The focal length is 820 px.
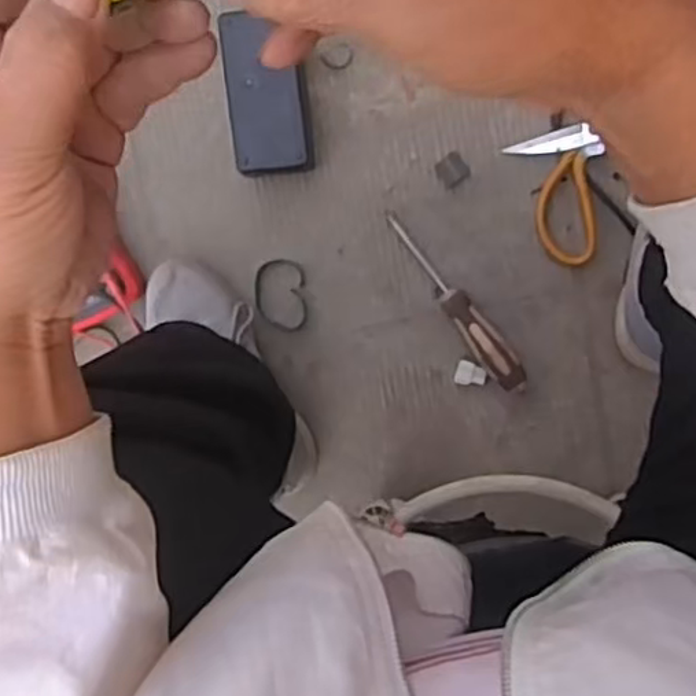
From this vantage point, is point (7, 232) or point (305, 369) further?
point (305, 369)

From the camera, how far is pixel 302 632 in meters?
0.304

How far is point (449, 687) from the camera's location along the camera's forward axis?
300mm

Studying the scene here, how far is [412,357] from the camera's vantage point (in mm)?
799

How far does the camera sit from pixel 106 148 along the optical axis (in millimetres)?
284

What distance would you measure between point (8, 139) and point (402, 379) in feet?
1.985

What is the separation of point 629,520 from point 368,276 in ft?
1.224

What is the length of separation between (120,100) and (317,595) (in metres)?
0.197

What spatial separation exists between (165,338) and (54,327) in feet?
1.411

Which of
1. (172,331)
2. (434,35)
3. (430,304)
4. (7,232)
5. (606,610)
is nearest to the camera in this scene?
(434,35)

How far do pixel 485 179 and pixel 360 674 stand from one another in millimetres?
570

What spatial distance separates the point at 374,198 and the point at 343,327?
0.128 meters

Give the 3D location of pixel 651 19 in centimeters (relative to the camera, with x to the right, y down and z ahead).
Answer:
(7.5, -8.1, 19.9)

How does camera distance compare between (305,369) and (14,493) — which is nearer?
(14,493)

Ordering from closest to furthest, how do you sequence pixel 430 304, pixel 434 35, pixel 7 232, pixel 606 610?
pixel 434 35
pixel 7 232
pixel 606 610
pixel 430 304

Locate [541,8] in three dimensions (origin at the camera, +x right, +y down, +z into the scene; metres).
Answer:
(0.046, -0.081, 0.193)

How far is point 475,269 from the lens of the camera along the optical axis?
789 millimetres

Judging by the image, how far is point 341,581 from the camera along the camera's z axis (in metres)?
0.334

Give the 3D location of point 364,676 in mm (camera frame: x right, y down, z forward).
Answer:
(6, 119, 294)

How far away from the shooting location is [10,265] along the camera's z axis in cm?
23.9

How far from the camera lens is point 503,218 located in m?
0.779

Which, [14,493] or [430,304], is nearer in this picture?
[14,493]

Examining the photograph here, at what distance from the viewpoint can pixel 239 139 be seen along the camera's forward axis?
74.6cm
